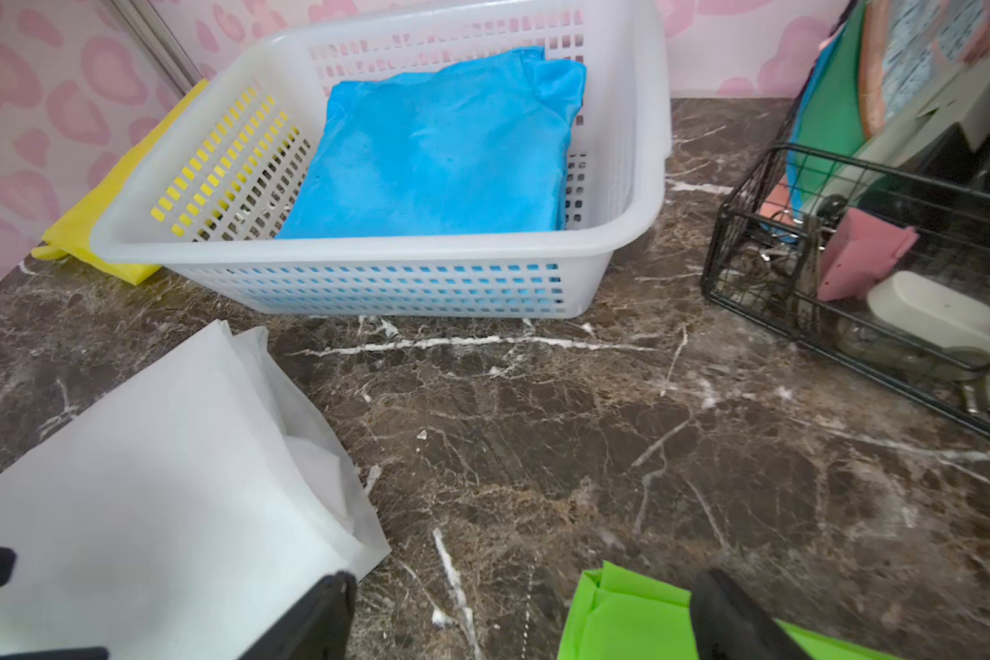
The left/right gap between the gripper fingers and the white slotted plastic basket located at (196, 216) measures 24.1cm left.
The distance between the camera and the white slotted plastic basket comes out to 30.7cm.
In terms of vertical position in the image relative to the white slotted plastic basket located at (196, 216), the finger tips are further down.
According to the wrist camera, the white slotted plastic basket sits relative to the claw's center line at 4.4cm up.
